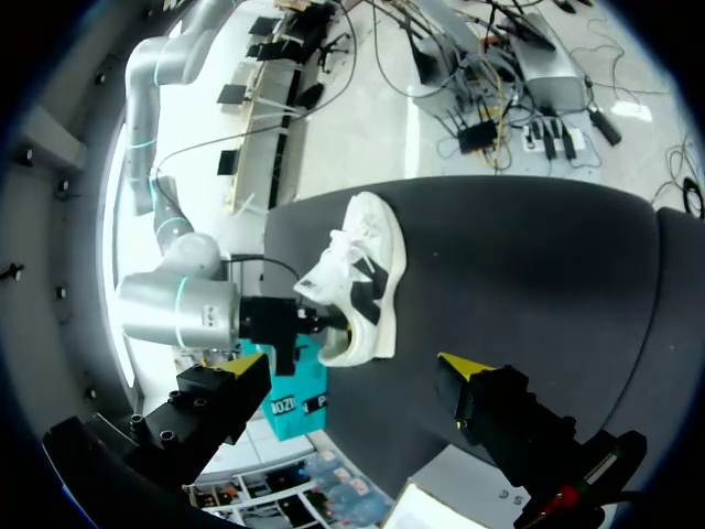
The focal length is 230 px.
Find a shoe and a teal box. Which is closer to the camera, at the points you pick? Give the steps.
Shoe: pixel (356, 276), depth ≈ 34.6 cm
Teal box: pixel (294, 405), depth ≈ 52.2 cm
Compare the depths: 34.6 < 52.2
Closer: shoe
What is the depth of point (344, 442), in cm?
51.9
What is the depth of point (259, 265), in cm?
317.2
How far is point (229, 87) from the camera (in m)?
2.093
